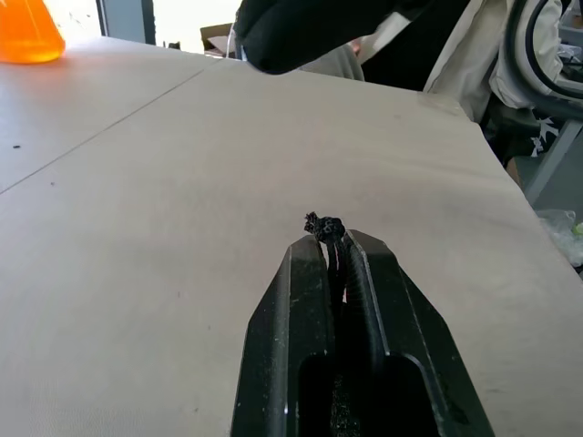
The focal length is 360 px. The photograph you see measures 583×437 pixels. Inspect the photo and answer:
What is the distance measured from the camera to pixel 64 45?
49.9 centimetres

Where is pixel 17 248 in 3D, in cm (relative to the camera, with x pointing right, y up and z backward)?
(-15.4, -1.6, -20.0)

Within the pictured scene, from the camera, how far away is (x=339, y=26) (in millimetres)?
100

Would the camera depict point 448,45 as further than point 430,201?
Yes

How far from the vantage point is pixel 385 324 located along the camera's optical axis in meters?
0.062

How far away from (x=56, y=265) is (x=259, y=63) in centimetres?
16.9

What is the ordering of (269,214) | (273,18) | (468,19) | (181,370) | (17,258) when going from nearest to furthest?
1. (273,18)
2. (181,370)
3. (17,258)
4. (269,214)
5. (468,19)

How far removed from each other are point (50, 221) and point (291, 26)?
0.206 m

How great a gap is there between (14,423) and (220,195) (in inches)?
6.83

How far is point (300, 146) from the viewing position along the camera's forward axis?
35.5 cm

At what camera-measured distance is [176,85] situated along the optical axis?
46.7cm

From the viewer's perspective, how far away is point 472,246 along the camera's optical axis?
0.831ft

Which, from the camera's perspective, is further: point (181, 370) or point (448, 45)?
point (448, 45)

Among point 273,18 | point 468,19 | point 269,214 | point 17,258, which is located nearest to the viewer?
point 273,18

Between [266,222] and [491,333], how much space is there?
0.149m

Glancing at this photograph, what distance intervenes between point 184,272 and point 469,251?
189 millimetres

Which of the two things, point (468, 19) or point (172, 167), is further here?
point (468, 19)

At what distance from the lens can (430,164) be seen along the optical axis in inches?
14.03

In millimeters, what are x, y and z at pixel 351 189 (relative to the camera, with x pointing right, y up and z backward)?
(49, 25, -295)

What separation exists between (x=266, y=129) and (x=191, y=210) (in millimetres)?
163

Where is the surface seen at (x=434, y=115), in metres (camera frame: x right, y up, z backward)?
(0.193, 0.142, -0.484)

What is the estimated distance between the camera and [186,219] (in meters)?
0.240

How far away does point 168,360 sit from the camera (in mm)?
158
